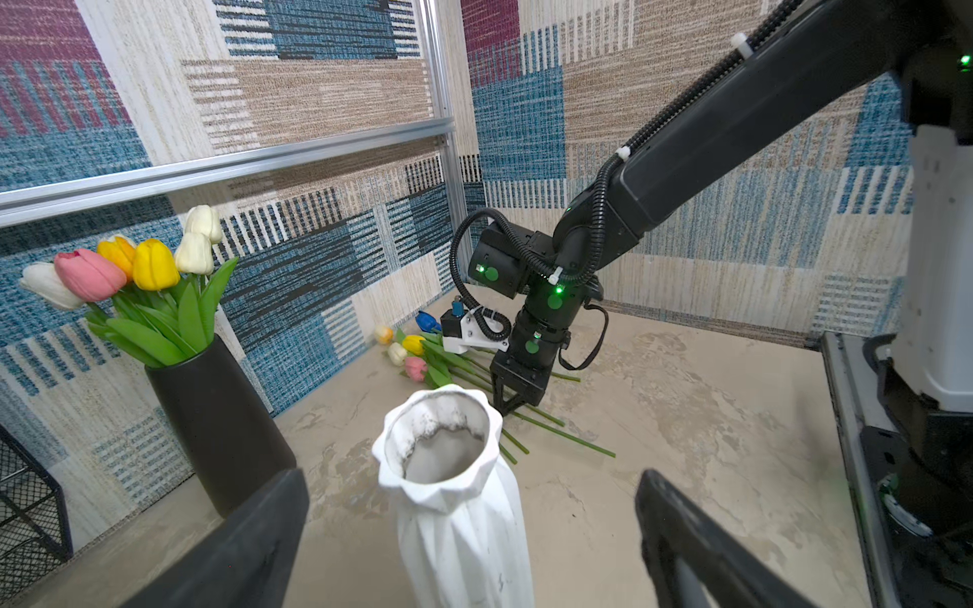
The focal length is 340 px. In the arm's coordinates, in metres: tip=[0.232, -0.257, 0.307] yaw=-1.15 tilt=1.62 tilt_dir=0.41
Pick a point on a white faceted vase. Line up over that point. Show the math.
White faceted vase: pixel (444, 524)
Spot straight below the gripper: below the picture
Error right in the picture ~ -0.023 m
Error up in the picture ~ 0.046 m
Picture right, in the arm's axes = (cos(yaw), sin(yaw)) = (cos(-1.15), sin(-1.15)) = (0.408, -0.913)
Picture up, in the arm's axes = (-sin(yaw), cos(yaw)) = (0.913, 0.408)
Move = error right * picture right + error up * picture up = -0.023 * (0.408, -0.913) + 0.046 * (0.913, 0.408) = (0.033, 0.040) m
Goal = tip + move = (0.232, -0.257) + (0.033, 0.040) = (0.265, -0.217) m
Distance to move = sqrt(0.033**2 + 0.040**2) = 0.052 m
Lined up before the move (within 0.02 m)? 0.052 >= 0.02, so no
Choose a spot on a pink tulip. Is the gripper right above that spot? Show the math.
Pink tulip: pixel (89, 275)
Spot straight below the gripper: below the picture
Error right in the picture ~ -0.322 m
Error up in the picture ~ 0.212 m
Picture right, in the arm's axes = (cos(yaw), sin(yaw)) = (cos(-1.15), sin(-1.15)) = (0.408, -0.913)
Picture up, in the arm's axes = (-sin(yaw), cos(yaw)) = (0.913, 0.408)
Move = error right * picture right + error up * picture up = -0.322 * (0.408, -0.913) + 0.212 * (0.913, 0.408) = (0.062, 0.380) m
Goal = tip + move = (0.232, -0.257) + (0.062, 0.380) = (0.294, 0.123) m
Distance to move = sqrt(0.062**2 + 0.380**2) = 0.385 m
Lined up (within 0.02 m)? 0.385 >= 0.02, so no
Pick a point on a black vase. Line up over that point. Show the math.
Black vase: pixel (238, 450)
Spot straight below the gripper: below the picture
Error right in the picture ~ -0.300 m
Error up in the picture ~ 0.234 m
Picture right, in the arm's axes = (cos(yaw), sin(yaw)) = (cos(-1.15), sin(-1.15)) = (0.408, -0.913)
Picture up, in the arm's axes = (-sin(yaw), cos(yaw)) = (0.913, 0.408)
Move = error right * picture right + error up * picture up = -0.300 * (0.408, -0.913) + 0.234 * (0.913, 0.408) = (0.091, 0.369) m
Goal = tip + move = (0.232, -0.257) + (0.091, 0.369) = (0.323, 0.112) m
Distance to move = sqrt(0.091**2 + 0.369**2) = 0.380 m
Lined up before the move (within 0.02 m)? 0.380 >= 0.02, so no
